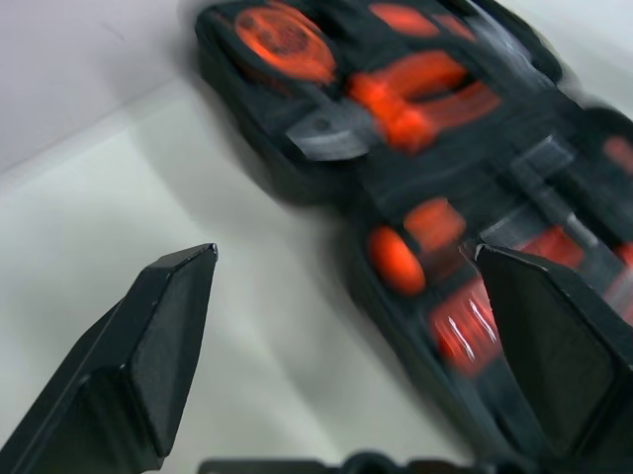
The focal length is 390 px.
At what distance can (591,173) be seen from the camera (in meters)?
0.204

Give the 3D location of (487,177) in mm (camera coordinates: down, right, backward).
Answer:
(-31, 83, -188)

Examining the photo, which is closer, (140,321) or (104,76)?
(140,321)

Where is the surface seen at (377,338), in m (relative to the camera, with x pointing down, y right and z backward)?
(0.038, 0.024, -0.150)

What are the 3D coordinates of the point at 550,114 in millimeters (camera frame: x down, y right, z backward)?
(-73, 136, -222)

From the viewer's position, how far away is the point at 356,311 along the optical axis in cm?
15.3

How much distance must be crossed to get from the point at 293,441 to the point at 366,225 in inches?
3.36

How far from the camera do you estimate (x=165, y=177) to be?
157 mm

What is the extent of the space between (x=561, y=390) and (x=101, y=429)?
0.078 m

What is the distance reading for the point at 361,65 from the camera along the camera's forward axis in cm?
20.1

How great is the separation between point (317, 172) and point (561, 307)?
0.111 m

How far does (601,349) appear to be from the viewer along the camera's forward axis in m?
0.062

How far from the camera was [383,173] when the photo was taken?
0.564 ft

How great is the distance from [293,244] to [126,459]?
0.337 ft

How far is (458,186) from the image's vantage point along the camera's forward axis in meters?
0.181

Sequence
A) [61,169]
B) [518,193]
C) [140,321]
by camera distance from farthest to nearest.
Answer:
[518,193] → [61,169] → [140,321]

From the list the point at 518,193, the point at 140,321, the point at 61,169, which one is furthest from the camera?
the point at 518,193

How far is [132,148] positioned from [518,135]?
191 millimetres

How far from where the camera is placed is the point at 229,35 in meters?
0.189

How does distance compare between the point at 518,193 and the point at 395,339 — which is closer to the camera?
the point at 395,339

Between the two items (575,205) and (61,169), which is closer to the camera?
(61,169)

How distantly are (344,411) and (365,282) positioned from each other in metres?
0.049

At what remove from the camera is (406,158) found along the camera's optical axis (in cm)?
18.1
